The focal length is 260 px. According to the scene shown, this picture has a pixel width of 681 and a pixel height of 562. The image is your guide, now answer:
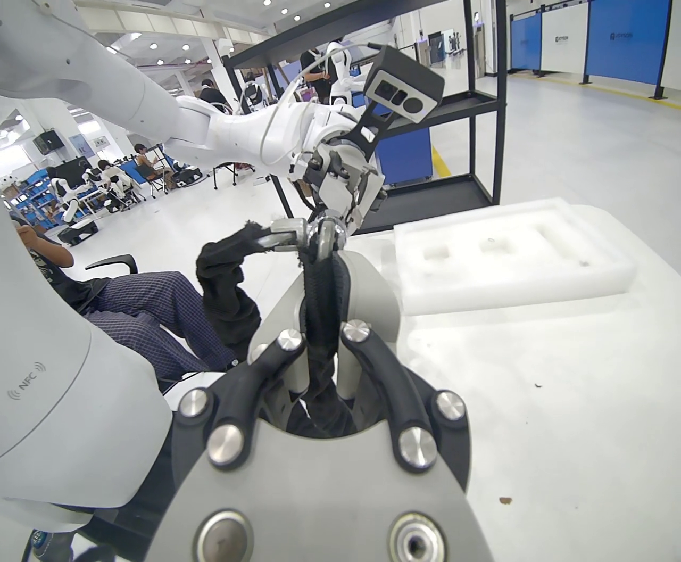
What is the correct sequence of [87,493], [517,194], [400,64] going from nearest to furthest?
1. [400,64]
2. [87,493]
3. [517,194]

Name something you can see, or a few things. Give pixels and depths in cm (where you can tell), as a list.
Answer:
- chrome lock cylinder (326, 238)
- white foam tray (511, 261): 35.8 cm

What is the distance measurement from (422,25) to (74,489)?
584.0 centimetres

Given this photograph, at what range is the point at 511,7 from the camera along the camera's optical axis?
8.858 feet

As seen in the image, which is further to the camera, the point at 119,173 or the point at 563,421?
the point at 119,173

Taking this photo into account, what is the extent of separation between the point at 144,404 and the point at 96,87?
0.420 meters

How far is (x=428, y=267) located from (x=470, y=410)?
0.689 ft

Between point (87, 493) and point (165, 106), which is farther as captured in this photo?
point (165, 106)

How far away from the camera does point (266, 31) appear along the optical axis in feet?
16.677

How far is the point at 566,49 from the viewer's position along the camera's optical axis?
2.159m

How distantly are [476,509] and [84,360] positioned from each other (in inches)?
17.04

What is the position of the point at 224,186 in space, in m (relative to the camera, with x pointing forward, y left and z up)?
(3.916, 1.532, 1.274)

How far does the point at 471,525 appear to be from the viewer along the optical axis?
0.148ft

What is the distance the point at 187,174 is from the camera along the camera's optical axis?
457.6 cm

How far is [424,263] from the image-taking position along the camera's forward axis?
0.415m

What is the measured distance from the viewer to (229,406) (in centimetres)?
6.7

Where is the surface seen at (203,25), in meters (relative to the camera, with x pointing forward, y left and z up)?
(4.827, 2.393, 4.894)

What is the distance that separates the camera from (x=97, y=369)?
295mm
